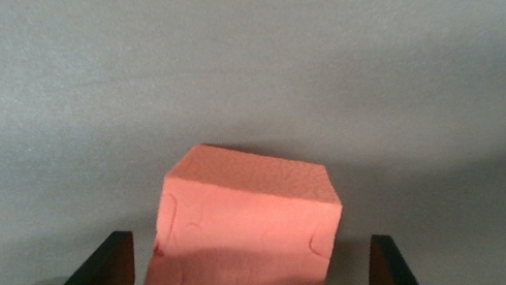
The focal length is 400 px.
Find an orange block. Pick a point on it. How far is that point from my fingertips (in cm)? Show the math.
Where the fingertips would meet: pixel (252, 258), depth ≈ 16.4 cm
Orange block: pixel (248, 221), depth ≈ 12.4 cm
Ahead = object depth - fingertip depth = 12.4 - 16.4 = -4.0 cm
Right of the fingertips ≈ 0.1 cm
Down from the fingertips ≈ -2.7 cm
Distance = √(ahead² + right² + down²) = √((-4.0)² + 0.1² + (-2.7)²) = 4.8 cm
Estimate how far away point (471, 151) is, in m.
0.180
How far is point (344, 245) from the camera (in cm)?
18.3
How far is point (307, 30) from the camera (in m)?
0.177
